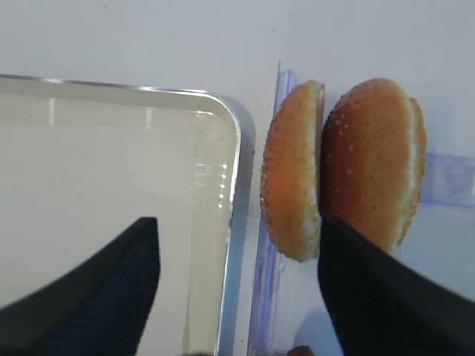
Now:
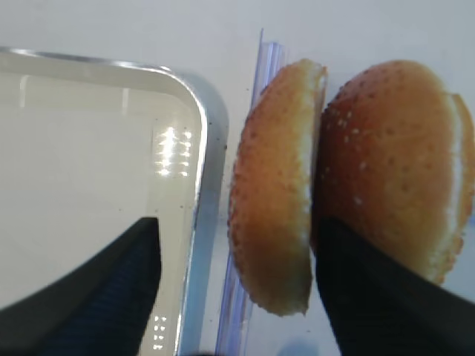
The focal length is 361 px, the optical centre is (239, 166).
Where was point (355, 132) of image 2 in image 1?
[346, 126]
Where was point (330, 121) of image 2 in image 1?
[331, 122]
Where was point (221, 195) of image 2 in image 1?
[251, 190]
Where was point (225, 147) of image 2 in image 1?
[253, 152]
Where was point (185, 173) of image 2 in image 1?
[222, 173]
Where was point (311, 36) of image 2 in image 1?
[317, 65]
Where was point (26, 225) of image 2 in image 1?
[99, 218]
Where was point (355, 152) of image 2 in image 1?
[347, 140]
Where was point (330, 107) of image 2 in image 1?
[331, 113]
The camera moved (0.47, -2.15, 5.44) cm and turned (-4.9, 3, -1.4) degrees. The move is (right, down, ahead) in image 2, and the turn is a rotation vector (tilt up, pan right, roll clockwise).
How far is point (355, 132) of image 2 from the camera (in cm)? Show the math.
In image 1: (346, 126)
Lens distortion: small
Without the rotation = (346, 126) rotated by (4.9, -3, 1.4) degrees = (328, 98)
Parallax in y = 98 − 132 = -34 px
Pixels from centre = 98 − 166 = -68 px
Depth = (focal length × move down − pixels from centre × move ahead) ÷ parallax = (361 × (-2.15) − (-68) × 5.44) ÷ (-34) = (-776.15 − (-369.92)) ÷ (-34) = -406.23 ÷ (-34) = 11.9 cm
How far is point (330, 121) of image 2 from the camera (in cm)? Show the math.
In image 1: (331, 122)
Lens distortion: small
Without the rotation = (331, 122) rotated by (4.9, -3, 1.4) degrees = (314, 93)
Parallax in y = 93 − 121 = -28 px
Pixels from centre = 93 − 166 = -73 px
Depth = (focal length × move down − pixels from centre × move ahead) ÷ parallax = (361 × (-2.15) − (-73) × 5.44) ÷ (-28) = (-776.15 − (-397.12)) ÷ (-28) = -379.03 ÷ (-28) = 13.5 cm
